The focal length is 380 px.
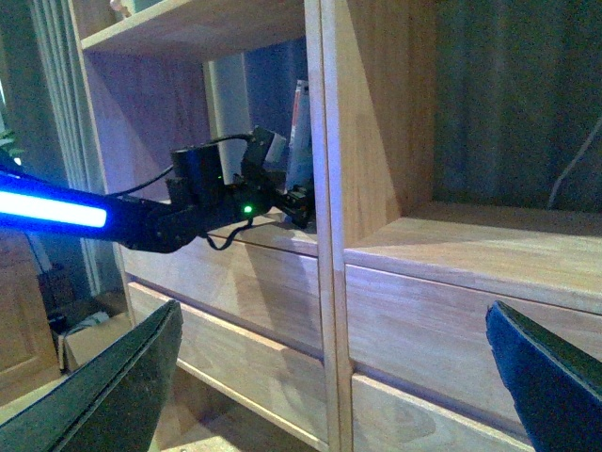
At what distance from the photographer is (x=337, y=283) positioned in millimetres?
453

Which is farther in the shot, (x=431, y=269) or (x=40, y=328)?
(x=40, y=328)

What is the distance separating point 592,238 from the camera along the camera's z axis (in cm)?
41.8

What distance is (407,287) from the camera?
39.3 cm

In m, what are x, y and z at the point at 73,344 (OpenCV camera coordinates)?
(-0.874, 0.439, 1.429)

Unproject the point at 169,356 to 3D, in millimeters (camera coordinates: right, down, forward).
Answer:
(-32, 31, 92)

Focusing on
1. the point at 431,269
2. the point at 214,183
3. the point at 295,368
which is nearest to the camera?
the point at 431,269

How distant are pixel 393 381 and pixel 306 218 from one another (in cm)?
23.2

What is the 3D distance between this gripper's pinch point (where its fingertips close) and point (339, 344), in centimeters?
39.7

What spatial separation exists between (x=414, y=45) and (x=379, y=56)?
4.28 inches

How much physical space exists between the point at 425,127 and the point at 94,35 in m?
0.598

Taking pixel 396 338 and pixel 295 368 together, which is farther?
pixel 295 368

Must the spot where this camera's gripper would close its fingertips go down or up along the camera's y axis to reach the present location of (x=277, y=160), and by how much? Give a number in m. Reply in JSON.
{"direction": "up", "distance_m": 0.112}

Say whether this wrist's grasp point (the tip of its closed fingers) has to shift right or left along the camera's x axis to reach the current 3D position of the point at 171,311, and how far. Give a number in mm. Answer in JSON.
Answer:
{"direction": "left", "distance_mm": 40}

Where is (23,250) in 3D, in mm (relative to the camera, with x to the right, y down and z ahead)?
(-980, 70, 1309)

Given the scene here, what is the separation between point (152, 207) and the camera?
419 mm

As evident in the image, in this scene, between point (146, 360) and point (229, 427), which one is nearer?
point (146, 360)

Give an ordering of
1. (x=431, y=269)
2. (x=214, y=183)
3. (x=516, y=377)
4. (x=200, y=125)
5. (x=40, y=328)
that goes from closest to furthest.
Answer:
1. (x=516, y=377)
2. (x=431, y=269)
3. (x=214, y=183)
4. (x=200, y=125)
5. (x=40, y=328)

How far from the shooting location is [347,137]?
41.4 cm

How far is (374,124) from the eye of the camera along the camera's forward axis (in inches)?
18.00

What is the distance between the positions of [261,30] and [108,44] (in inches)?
11.12

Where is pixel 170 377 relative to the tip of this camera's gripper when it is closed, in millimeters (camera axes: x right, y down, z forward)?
(-41, 14, -7)

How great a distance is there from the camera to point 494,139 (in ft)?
2.044

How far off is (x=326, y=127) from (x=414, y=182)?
227 mm

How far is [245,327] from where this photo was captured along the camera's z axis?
23.94 inches

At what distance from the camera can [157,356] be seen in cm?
8.5

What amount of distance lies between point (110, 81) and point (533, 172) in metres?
0.798
